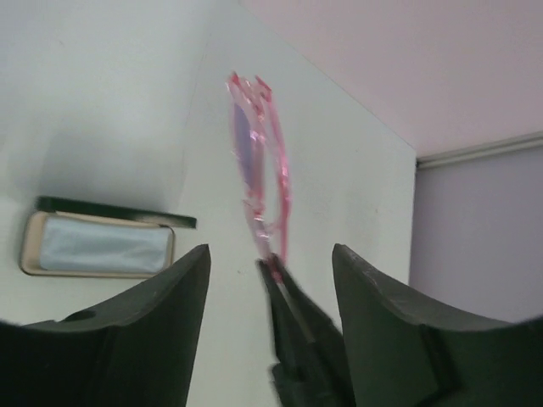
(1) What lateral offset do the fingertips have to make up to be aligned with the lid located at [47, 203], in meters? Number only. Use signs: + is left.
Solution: 0.207
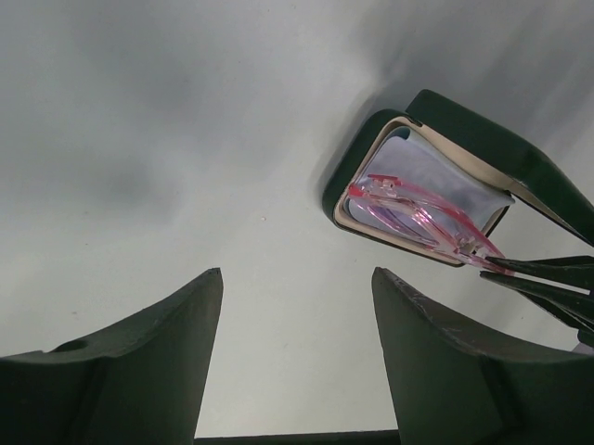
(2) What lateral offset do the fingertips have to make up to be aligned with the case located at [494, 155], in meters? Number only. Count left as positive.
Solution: -0.075
